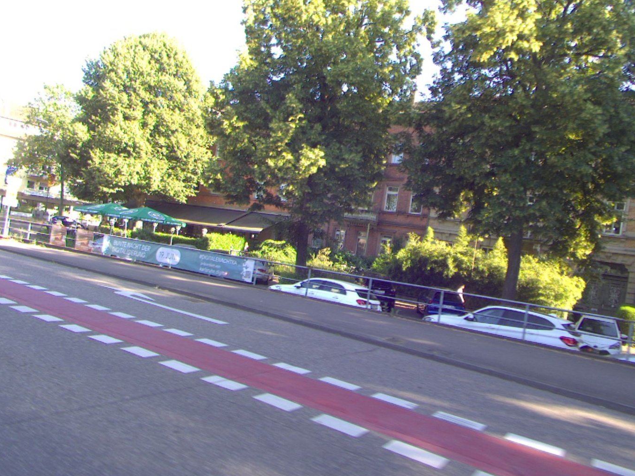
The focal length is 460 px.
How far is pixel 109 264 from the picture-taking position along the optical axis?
16.3m

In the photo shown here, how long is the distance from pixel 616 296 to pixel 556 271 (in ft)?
24.9

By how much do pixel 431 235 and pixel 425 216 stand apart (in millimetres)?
7083

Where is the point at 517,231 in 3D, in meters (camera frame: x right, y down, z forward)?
(6.74, -0.22, 15.23)

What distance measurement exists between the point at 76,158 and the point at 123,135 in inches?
188

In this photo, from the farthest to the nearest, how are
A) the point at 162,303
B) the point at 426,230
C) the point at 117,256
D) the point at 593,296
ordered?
the point at 426,230
the point at 593,296
the point at 117,256
the point at 162,303

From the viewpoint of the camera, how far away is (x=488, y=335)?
33.8ft

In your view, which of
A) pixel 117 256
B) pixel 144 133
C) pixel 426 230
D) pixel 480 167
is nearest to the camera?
pixel 480 167

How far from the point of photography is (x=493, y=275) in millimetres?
24595

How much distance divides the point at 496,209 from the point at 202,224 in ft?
100

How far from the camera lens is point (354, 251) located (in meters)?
37.1

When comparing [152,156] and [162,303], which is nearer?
[162,303]

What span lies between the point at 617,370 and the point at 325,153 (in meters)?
13.2

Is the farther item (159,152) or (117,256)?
(159,152)

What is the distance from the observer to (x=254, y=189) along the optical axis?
20968mm

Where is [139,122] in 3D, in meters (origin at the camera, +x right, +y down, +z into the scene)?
(-14.76, -9.25, 39.72)

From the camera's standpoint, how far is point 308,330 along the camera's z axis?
9.10 meters

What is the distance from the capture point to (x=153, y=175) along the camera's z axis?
38862 mm

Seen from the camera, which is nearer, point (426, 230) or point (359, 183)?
point (359, 183)

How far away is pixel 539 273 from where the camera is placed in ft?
80.6

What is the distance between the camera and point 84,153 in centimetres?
3913

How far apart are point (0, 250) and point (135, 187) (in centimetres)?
2381

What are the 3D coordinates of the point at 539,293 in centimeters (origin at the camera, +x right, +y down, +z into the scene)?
(1132, 268, 2274)
